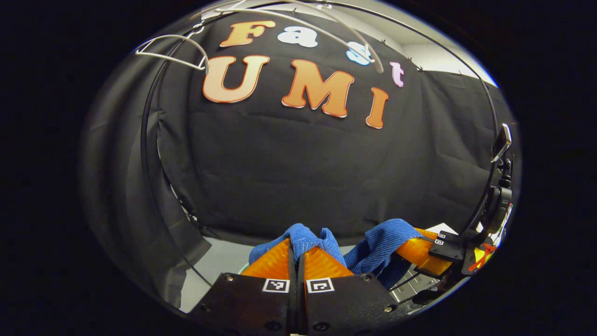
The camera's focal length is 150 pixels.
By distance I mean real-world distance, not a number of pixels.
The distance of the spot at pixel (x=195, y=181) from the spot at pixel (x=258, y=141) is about 454 mm.
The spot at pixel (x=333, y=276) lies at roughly 73 mm from the camera.
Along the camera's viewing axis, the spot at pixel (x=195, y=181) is 700 mm out.
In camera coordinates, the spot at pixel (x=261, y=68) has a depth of 516 mm.
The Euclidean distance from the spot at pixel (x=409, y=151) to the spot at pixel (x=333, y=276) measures 1173 mm.
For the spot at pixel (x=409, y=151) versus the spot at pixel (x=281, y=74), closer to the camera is the spot at pixel (x=281, y=74).
